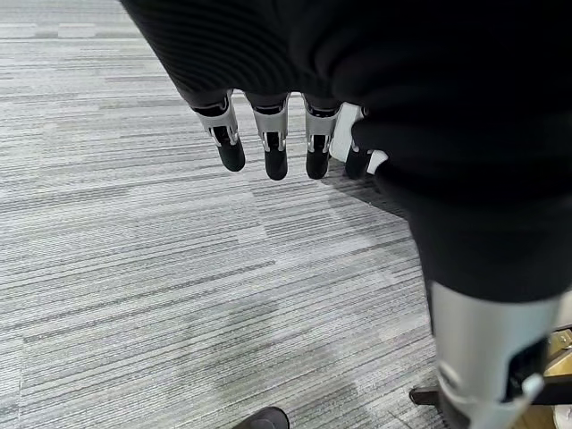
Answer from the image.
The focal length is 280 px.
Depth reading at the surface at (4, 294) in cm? 49.3cm
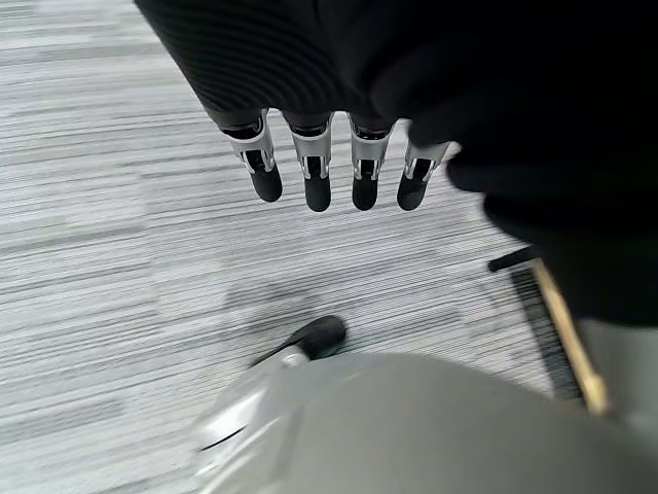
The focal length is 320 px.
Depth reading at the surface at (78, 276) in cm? 52.5cm
